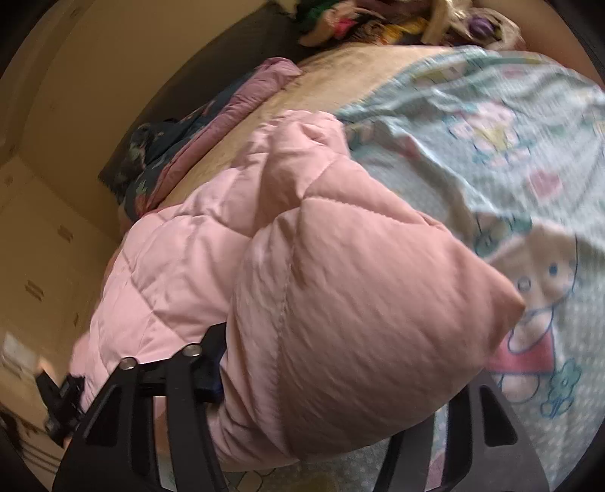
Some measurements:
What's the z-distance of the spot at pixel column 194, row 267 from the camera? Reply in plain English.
From where the picture was taken, the spot at pixel column 194, row 267 is about 12.5cm away.
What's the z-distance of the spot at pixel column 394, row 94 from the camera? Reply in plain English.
From where the picture was taken, the spot at pixel column 394, row 94 is about 25.5cm away.
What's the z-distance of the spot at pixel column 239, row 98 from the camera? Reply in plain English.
From where the picture was taken, the spot at pixel column 239, row 98 is about 86.4cm away.
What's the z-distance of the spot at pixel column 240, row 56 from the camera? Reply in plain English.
From where the picture was taken, the spot at pixel column 240, row 56 is about 120.0cm away.
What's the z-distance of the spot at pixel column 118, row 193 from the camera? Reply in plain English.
From where the picture was taken, the spot at pixel column 118, row 193 is about 128.9cm away.
